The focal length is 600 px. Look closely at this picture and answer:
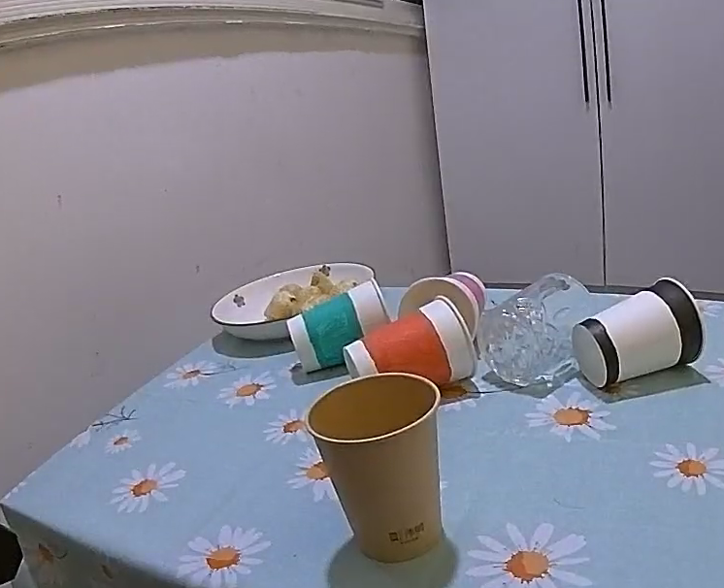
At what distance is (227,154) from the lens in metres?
1.127

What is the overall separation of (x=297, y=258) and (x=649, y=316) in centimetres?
97.7

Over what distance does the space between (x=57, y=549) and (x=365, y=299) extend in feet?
1.140

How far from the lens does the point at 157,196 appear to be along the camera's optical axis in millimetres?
981

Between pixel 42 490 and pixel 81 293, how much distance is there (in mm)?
441

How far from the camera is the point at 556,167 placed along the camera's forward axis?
1.680m

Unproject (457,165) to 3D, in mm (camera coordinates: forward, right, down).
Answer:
(1829, 282, -408)

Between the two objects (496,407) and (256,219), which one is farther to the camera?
(256,219)

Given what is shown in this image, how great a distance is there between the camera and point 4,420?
0.718m

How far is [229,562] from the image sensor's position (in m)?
0.330

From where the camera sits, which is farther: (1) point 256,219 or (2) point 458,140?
(2) point 458,140

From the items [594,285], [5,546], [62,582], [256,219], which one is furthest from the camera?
[594,285]

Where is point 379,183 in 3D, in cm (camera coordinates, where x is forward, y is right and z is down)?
(162.2, 4.0, -30.3)

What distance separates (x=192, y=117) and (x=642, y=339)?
2.926ft

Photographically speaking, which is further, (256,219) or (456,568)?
(256,219)

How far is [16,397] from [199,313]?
15.51 inches

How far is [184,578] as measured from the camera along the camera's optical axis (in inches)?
12.70

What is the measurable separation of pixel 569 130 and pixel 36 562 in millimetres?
1638

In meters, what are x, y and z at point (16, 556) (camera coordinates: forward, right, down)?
(0.151, -0.113, 0.071)

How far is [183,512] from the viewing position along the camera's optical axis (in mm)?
391

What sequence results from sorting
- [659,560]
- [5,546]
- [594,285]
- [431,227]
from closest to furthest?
[5,546] < [659,560] < [594,285] < [431,227]

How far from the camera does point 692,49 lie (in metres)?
1.368

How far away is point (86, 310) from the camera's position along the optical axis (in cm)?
85.6
